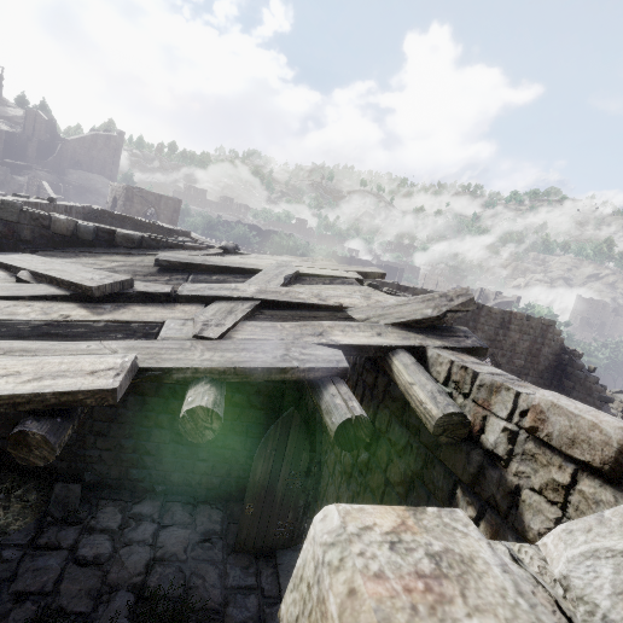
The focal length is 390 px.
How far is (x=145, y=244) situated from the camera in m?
9.32

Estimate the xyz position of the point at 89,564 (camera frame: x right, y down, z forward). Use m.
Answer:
(-4.70, 5.35, 8.25)

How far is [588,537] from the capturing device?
1.00 metres

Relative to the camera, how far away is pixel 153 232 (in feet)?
59.0

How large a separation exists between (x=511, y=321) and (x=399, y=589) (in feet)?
85.2

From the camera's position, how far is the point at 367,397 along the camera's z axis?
21.9 feet

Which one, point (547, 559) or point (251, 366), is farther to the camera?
point (251, 366)

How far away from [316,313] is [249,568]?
6.96 m

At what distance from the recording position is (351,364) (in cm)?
761

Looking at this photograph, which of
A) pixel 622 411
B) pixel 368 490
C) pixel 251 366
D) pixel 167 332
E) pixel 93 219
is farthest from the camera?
pixel 622 411

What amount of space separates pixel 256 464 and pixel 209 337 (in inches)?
215

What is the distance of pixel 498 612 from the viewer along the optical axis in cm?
78

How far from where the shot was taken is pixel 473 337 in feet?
18.9

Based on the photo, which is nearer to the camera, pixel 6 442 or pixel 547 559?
pixel 547 559

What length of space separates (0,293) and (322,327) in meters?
4.78

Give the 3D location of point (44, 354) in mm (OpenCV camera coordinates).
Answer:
(-2922, 465, 4136)

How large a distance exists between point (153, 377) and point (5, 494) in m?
8.48

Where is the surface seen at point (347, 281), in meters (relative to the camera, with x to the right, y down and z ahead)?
(0.75, -0.64, 8.22)

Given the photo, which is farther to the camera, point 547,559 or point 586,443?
point 586,443

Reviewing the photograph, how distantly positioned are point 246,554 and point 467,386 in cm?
802

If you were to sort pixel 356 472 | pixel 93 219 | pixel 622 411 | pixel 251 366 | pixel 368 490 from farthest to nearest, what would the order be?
1. pixel 622 411
2. pixel 93 219
3. pixel 356 472
4. pixel 368 490
5. pixel 251 366

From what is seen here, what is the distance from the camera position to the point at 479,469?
4067mm

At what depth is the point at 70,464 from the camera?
33.0ft
